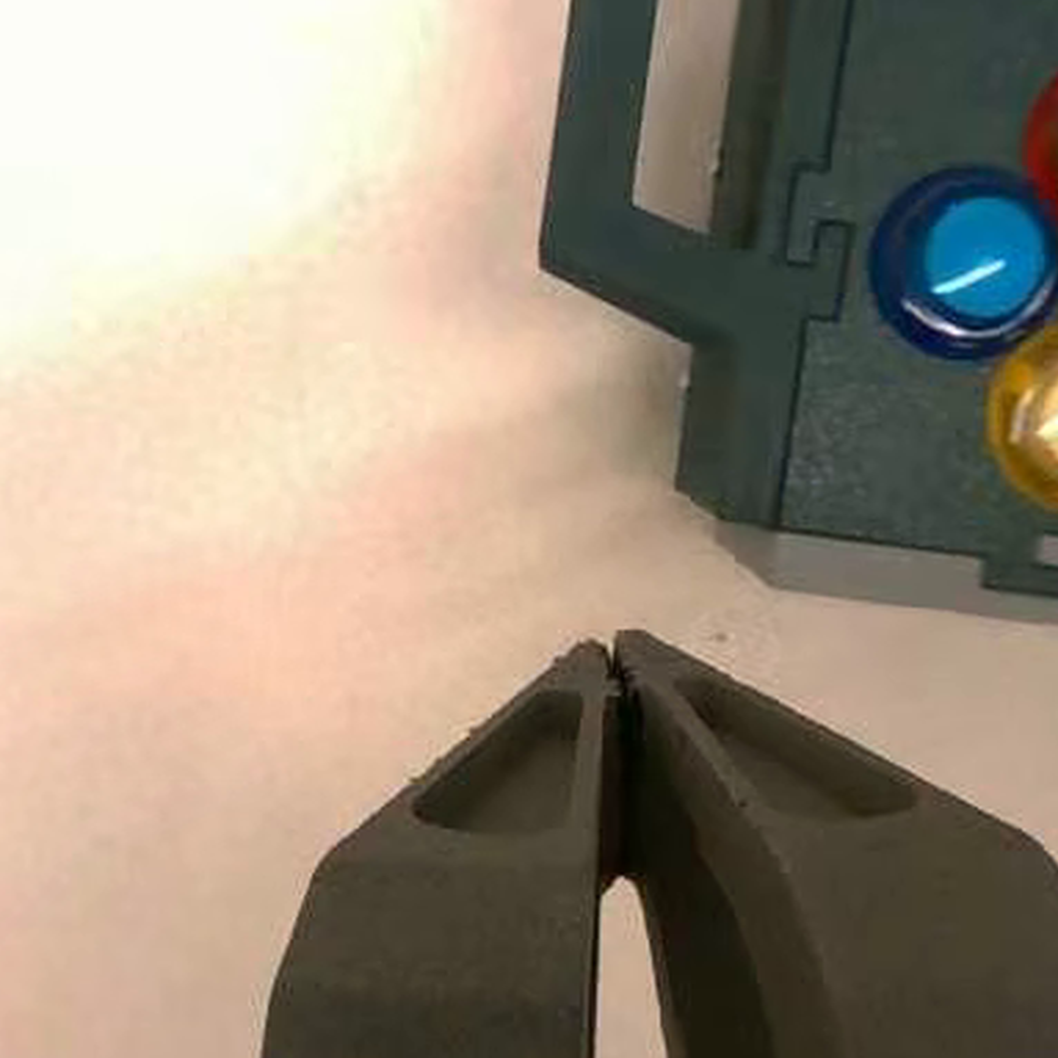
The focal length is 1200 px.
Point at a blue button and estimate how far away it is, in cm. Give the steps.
Position in the image: (962, 255)
Opposite edges: (968, 169), (968, 354)
Size in pixels = 354 - 169 = 185 px
True size ~ 3.2 cm
Distance from the camera = focal length * true size / size in pixels = 1200 * 3.2 / 185 = 20.8 cm
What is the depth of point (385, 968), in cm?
7.1
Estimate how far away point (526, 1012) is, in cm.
6.9
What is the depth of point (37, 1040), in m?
0.306
